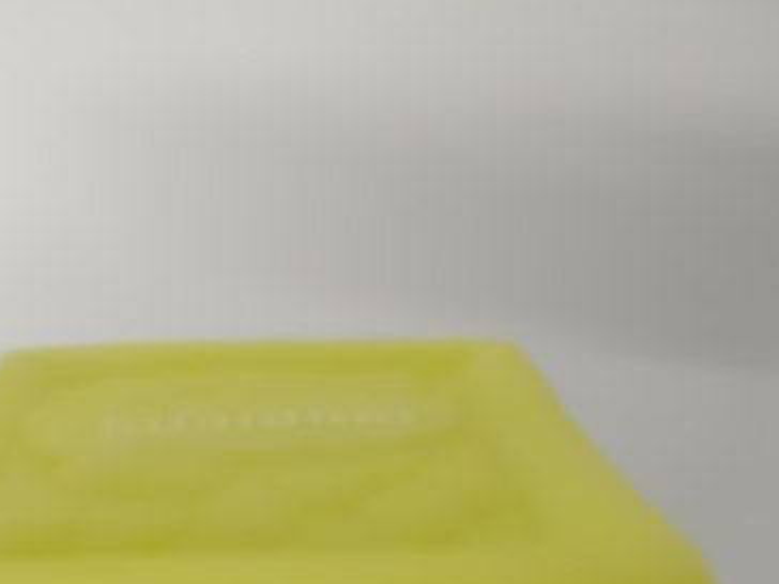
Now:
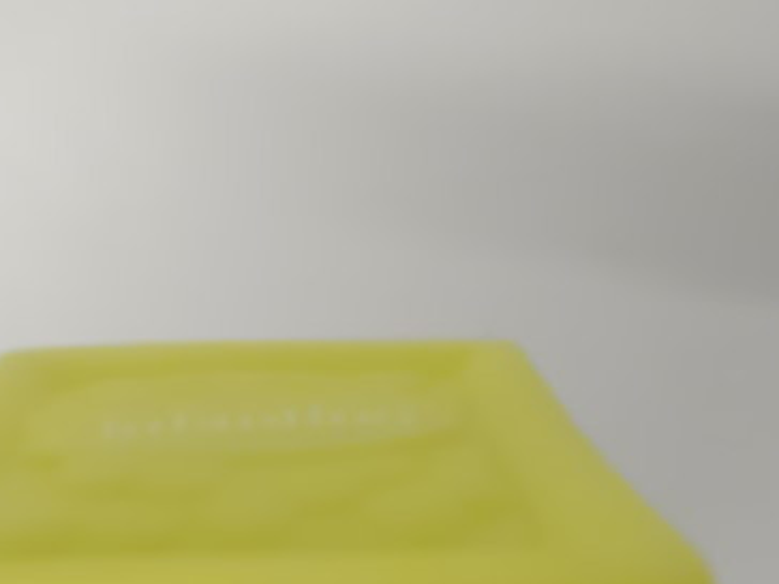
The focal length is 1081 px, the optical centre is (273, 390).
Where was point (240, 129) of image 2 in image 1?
[229, 141]
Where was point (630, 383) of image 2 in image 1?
[704, 448]
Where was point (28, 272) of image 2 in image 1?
out of view
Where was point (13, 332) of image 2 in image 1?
out of view
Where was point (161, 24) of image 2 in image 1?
[130, 12]
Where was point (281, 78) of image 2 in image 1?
[279, 77]
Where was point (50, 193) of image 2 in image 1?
out of view
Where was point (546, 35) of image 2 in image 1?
[608, 24]
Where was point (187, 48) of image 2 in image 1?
[162, 41]
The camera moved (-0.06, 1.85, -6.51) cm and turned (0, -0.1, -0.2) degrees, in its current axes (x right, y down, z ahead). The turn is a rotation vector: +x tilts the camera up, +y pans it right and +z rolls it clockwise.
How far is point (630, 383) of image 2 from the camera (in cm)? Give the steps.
Match in image 1: (704, 448)
Lens distortion: small
With the camera's turn undone = (704, 448) rotated by (0, 0.1, 0.2) degrees = (706, 450)
Shift in x = 706 - 630 = 76 px
Pixels from centre = 706 - 273 = 433 px
Depth = (focal length * move right - pixels from centre * move ahead) / shift = (1081 * (-0.06) - 433 * (-6.51)) / 76 = (-64.86 - (-2818.83)) / 76 = 2753.97 / 76 = 36.2 cm
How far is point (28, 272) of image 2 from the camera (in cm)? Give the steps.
Match in image 1: out of view, so can't triangulate
Depth by eye ≈ 36.3 cm
